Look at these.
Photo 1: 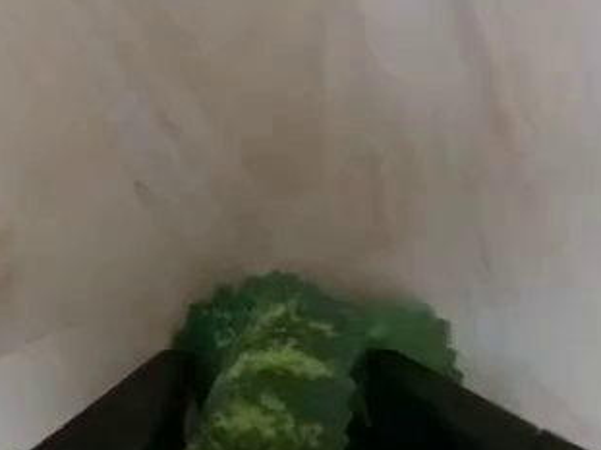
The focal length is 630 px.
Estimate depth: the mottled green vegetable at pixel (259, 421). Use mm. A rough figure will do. about 75 mm
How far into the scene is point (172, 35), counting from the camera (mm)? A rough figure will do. about 81 mm
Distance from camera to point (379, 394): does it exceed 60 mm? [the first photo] yes
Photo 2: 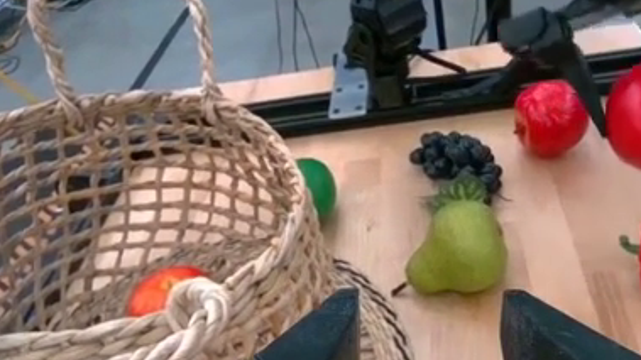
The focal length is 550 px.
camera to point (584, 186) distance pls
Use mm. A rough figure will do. about 547 mm
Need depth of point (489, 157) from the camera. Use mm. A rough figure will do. about 570 mm
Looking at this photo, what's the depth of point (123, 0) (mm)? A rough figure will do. about 4308 mm
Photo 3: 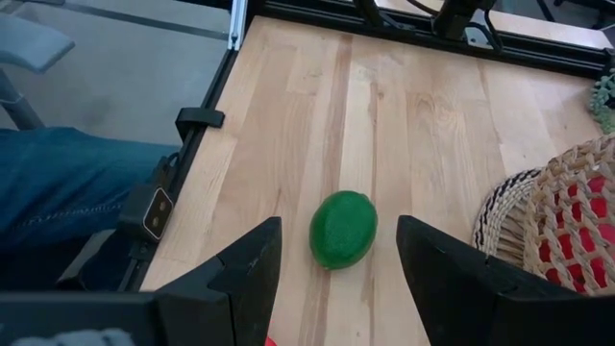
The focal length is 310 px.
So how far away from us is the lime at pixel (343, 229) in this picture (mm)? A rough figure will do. about 305 mm
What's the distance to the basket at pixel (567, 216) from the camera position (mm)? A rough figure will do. about 253 mm
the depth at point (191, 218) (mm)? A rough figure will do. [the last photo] about 342 mm
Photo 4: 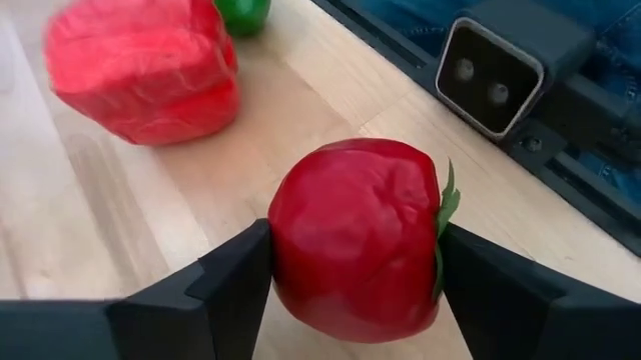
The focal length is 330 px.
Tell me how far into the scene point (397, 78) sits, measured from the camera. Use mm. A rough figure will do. about 184 mm
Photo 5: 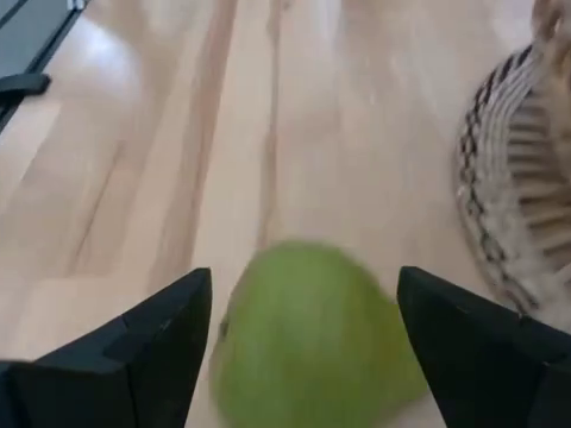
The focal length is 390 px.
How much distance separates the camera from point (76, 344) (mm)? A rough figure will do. about 61 mm
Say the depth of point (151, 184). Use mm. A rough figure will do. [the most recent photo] about 257 mm
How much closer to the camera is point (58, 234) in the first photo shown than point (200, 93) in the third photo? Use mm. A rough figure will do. 1445 mm
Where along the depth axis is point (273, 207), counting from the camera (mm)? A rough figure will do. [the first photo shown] about 93 mm
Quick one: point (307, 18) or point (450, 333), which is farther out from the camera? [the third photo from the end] point (307, 18)
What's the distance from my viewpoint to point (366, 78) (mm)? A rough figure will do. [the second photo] about 775 mm
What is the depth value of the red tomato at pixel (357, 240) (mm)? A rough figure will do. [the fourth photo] about 88 mm
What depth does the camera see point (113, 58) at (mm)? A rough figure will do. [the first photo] about 80 mm
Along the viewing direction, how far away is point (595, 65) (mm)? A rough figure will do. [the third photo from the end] about 572 mm
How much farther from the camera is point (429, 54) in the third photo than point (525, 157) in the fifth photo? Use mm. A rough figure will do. 313 mm
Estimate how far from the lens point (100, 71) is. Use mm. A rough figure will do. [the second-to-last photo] about 139 mm
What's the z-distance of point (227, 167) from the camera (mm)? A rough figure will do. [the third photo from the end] about 382 mm
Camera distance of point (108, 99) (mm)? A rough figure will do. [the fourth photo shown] about 145 mm
